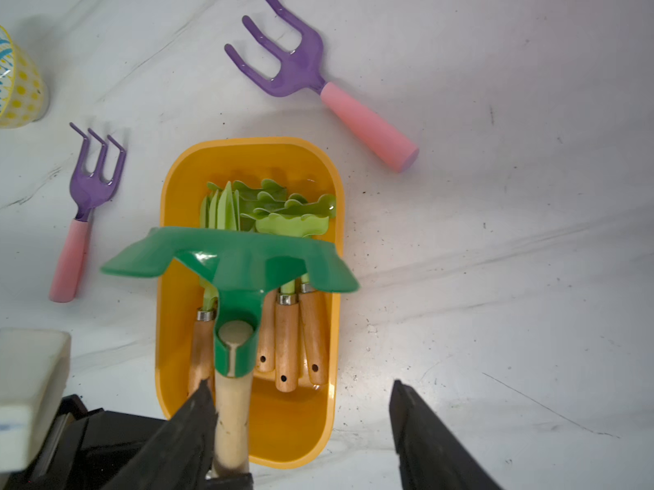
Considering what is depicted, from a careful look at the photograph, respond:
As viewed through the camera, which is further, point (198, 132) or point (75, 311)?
point (75, 311)

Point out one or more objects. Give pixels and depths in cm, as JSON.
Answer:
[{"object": "yellow-orange storage box", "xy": [283, 424], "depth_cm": 25.0}]

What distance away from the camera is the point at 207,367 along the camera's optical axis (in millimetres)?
250

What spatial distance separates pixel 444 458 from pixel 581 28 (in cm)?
31.3

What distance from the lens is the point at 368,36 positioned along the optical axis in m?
0.263

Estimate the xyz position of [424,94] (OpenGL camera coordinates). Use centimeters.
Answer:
(8.6, 12.6, -25.4)

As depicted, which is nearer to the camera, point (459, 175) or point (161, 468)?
point (161, 468)

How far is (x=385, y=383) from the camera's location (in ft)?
0.857

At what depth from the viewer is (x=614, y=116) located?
8.93 inches

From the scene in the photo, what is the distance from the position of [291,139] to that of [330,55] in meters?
0.118

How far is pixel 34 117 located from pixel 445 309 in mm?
535

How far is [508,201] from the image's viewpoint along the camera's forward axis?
0.789ft

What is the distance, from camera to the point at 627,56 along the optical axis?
22.5 centimetres

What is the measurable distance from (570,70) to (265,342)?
33.3 centimetres

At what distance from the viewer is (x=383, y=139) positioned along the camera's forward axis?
0.239 m

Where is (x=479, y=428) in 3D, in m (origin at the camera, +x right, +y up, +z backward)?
(0.130, -0.147, -0.246)

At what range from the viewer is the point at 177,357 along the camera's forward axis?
254mm

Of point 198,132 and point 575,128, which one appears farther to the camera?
point 198,132
